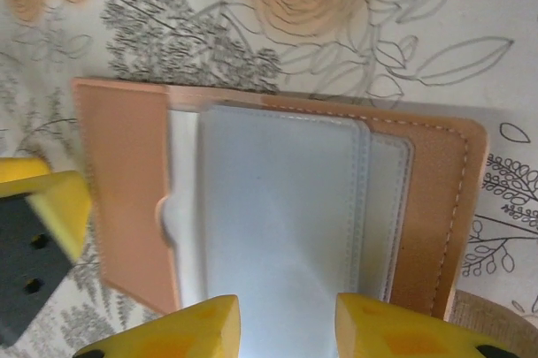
Along the gripper's axis, how far is the orange rose at column 303, row 2 ahead of the jaws?
A) 2 centimetres
B) 4 centimetres
B
Should the gripper go up or down in the onboard camera view so it's aimed squarely at the orange rose at column 303, row 2?
A) up
B) down
A
